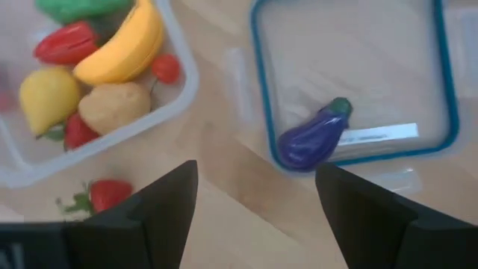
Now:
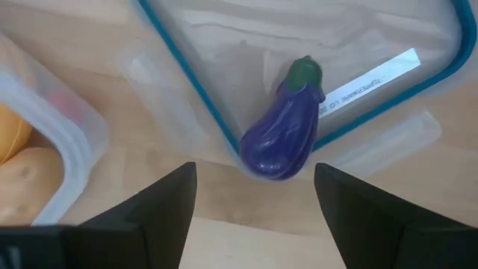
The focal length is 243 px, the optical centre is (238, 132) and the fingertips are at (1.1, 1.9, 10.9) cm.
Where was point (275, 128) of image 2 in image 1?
[309, 134]
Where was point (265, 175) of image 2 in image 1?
[290, 163]
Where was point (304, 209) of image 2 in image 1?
[300, 214]
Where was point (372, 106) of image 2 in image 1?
[376, 152]
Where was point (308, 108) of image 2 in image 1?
[334, 131]
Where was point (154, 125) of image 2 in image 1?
[221, 106]
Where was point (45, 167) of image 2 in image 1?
[142, 98]
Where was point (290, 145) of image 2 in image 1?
[312, 150]
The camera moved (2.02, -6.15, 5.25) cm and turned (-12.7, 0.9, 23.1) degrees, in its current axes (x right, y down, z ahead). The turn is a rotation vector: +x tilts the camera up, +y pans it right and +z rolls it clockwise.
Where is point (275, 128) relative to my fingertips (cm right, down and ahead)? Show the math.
In image 1: (309, 134)
Lens distortion: small
Corrected for the turn = (309, 134) rotated by (12.7, -0.9, -23.1) degrees = (291, 52)
Disparity in y = 52 - 128 = -76 px
Pixels from centre = 52 - 132 = -80 px
Depth = (focal length × move down - pixels from centre × move ahead) / disparity = (243 × (-6.15) - (-80) × 5.25) / (-76) = (-1494.45 - (-420)) / (-76) = -1074.45 / (-76) = 14.1 cm
Right of the camera = (x - centre x) × depth / focal length = (275 - 238) × 14.1 / 243 = 2.1 cm
Down from the camera = (y - centre y) × depth / focal length = (128 - 132) × 14.1 / 243 = -0.2 cm
Offset = (right, down, depth) - fingertips = (2.1, -0.2, 14.1) - (1.1, 1.9, 10.9) = (1.0, -2.1, 3.2) cm
If I closed now, would that point be between the fingertips? no
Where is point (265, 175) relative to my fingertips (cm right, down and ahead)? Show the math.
In image 1: (290, 163)
Lens distortion: small
Corrected for the turn = (290, 163) rotated by (12.7, -0.9, -23.1) degrees = (284, 88)
Disparity in y = 88 - 175 = -87 px
Pixels from centre = 88 - 132 = -44 px
Depth = (focal length × move down - pixels from centre × move ahead) / disparity = (243 × (-6.15) - (-44) × 5.25) / (-87) = (-1494.45 - (-231)) / (-87) = -1263.45 / (-87) = 14.5 cm
Right of the camera = (x - centre x) × depth / focal length = (265 - 238) × 14.5 / 243 = 1.6 cm
Down from the camera = (y - centre y) × depth / focal length = (175 - 132) × 14.5 / 243 = 2.6 cm
Offset = (right, down, depth) - fingertips = (1.6, 2.6, 14.5) - (1.1, 1.9, 10.9) = (0.5, 0.7, 3.6) cm
If I closed now, would that point be between the fingertips? no
